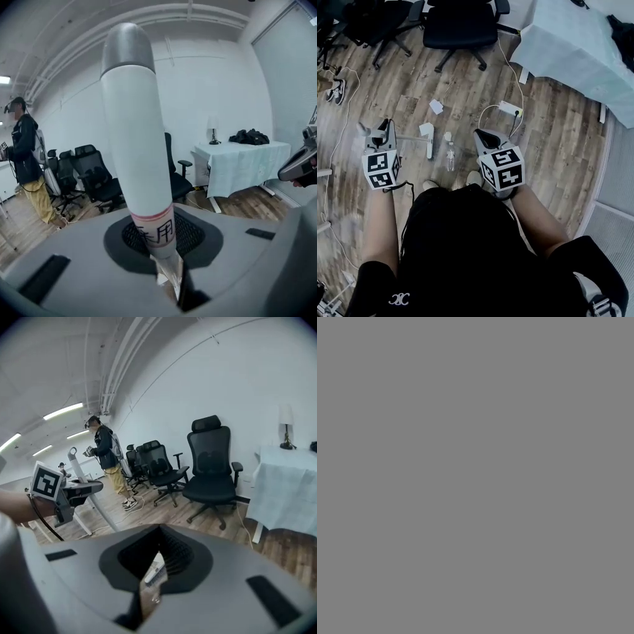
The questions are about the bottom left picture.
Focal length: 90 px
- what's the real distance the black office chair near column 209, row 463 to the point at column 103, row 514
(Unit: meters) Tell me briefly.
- 1.14 m or so.
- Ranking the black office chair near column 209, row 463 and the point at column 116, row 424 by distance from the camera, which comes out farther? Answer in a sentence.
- It would be the point at column 116, row 424.
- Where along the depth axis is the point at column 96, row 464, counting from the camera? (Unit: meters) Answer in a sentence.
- That's 4.94 m.
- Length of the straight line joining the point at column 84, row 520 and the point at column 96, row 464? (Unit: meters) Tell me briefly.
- About 4.23 m, straight-line.
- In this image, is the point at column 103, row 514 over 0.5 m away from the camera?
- no
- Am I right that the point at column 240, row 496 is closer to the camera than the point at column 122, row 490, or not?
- yes
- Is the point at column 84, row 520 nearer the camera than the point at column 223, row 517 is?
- no
